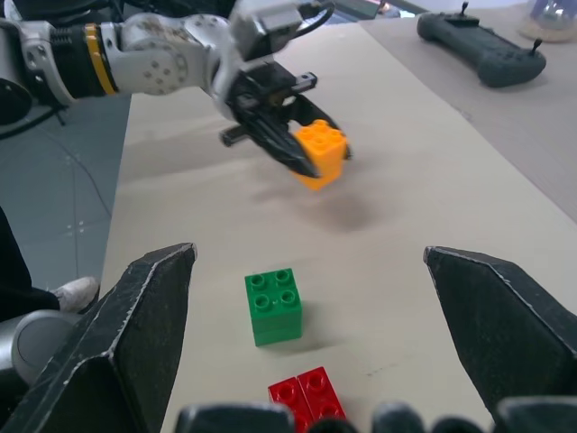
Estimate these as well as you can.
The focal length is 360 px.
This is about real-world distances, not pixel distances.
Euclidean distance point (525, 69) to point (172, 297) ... 55.0 centimetres
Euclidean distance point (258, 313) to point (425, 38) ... 58.6 centimetres
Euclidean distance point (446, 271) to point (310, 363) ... 15.5 centimetres
